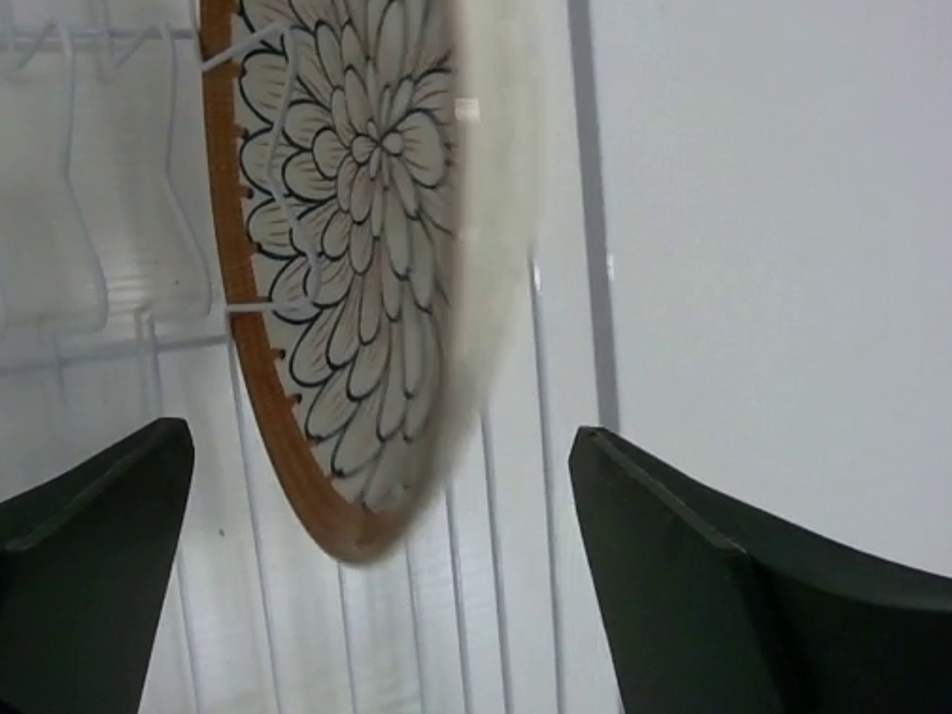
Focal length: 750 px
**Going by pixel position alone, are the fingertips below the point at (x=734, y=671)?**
No.

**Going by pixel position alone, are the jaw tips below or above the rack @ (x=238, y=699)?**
The jaw tips appear above the rack @ (x=238, y=699) in the picture.

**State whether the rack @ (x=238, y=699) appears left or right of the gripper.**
Left, no doubt.

